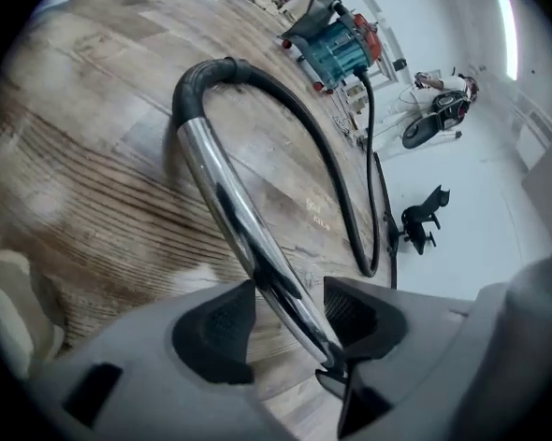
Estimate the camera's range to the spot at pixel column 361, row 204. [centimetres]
The depth of the spot at pixel column 361, row 204 is 70.1 cm.

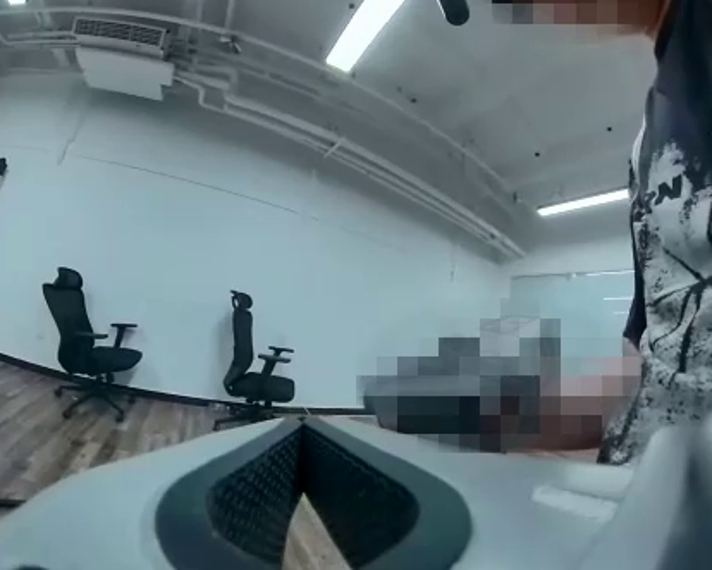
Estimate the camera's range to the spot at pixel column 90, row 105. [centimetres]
The depth of the spot at pixel column 90, row 105 is 148.8 cm.

